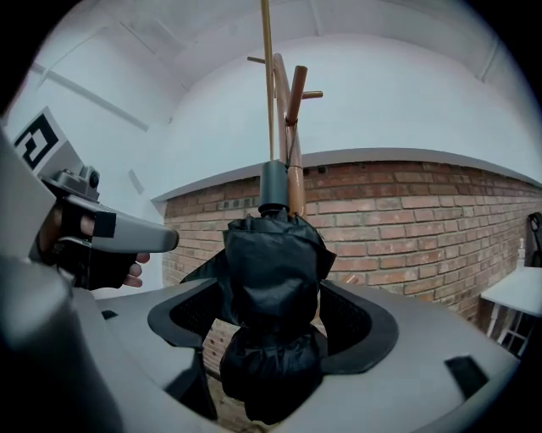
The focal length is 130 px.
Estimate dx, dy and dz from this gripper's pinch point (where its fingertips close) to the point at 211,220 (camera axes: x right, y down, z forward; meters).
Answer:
(-0.336, -0.026, 0.594)

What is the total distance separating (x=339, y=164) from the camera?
498 millimetres

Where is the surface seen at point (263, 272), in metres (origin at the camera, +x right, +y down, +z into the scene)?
(-0.005, 0.043, 0.091)

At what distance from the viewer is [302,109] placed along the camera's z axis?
0.452m

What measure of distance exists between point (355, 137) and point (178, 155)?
40.65 inches

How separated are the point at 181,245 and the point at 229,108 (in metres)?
0.945

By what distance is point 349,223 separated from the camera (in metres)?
0.450

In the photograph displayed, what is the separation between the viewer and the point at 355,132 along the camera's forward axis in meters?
0.362

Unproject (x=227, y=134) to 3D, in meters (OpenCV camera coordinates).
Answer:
(-0.223, -0.417, 0.579)

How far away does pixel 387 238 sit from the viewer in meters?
0.385

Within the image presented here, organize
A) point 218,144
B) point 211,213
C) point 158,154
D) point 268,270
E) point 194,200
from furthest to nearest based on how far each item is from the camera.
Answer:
1. point 158,154
2. point 194,200
3. point 211,213
4. point 218,144
5. point 268,270

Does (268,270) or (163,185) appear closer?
(268,270)

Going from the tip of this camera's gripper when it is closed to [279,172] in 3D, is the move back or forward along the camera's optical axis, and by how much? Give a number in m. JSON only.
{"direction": "forward", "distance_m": 0.025}

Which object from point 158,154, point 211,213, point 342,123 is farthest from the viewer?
point 158,154

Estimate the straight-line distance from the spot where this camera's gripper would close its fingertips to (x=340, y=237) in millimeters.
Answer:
444

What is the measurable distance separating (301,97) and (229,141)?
1.722 ft

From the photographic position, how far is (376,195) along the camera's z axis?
16.72 inches

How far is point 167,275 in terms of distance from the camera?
0.792m

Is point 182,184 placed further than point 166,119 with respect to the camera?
No

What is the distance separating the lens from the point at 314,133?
41.5 cm

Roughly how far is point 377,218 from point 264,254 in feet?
1.719

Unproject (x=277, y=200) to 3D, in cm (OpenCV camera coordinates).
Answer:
(0.6, -1.5, 12.2)

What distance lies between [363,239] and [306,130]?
1.543ft

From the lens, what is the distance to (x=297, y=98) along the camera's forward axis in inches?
5.46

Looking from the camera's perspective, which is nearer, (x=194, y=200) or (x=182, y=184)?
(x=182, y=184)

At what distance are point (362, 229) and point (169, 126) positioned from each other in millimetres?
1822

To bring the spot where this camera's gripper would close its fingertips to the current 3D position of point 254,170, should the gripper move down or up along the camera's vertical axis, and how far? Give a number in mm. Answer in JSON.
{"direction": "up", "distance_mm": 246}
